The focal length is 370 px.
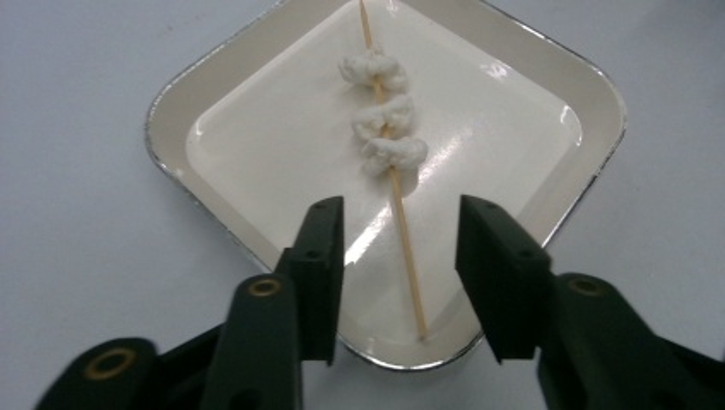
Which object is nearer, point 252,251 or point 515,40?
point 252,251

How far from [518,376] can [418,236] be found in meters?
0.058

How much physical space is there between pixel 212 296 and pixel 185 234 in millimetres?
27

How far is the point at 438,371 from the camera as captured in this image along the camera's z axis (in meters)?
0.123

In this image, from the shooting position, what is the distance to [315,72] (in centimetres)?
17.1

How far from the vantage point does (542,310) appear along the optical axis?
0.070m

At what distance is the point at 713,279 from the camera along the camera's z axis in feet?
0.447

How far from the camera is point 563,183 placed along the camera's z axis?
14.8cm

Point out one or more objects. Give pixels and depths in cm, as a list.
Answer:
- skewer (394, 181): 14.9 cm
- white tray (173, 111): 14.9 cm

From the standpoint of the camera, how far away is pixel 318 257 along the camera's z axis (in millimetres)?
74

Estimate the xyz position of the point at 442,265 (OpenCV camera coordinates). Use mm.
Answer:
(30, 22, 135)

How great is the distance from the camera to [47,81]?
0.171m

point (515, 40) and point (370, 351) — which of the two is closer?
point (370, 351)

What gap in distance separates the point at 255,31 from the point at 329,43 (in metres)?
0.035

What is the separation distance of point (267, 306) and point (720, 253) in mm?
171

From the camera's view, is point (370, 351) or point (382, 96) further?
point (382, 96)

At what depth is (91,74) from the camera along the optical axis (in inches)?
6.81

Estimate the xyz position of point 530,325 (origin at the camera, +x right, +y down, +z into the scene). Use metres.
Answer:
(0.033, 0.024, 0.071)
